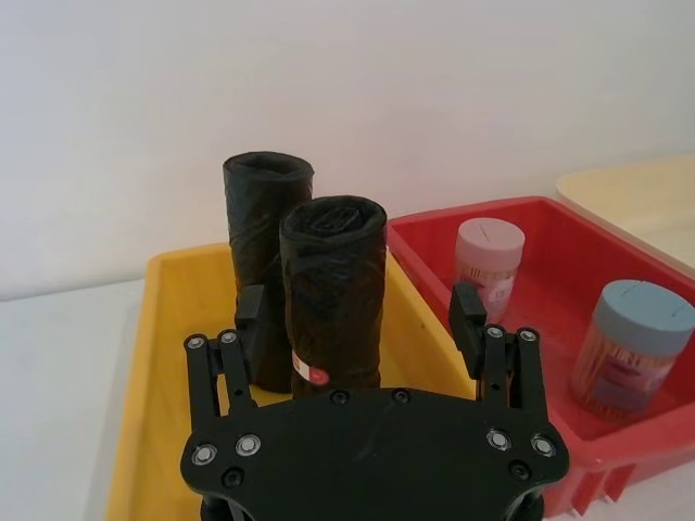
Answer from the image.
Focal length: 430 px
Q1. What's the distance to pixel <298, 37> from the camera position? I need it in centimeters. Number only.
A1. 35.6

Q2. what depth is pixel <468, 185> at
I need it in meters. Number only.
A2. 0.498

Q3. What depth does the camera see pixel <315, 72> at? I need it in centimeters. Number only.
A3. 37.5

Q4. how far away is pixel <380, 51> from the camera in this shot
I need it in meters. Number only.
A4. 0.388

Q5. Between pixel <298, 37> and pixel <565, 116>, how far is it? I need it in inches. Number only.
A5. 13.5

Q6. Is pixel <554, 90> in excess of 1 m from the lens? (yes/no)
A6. no

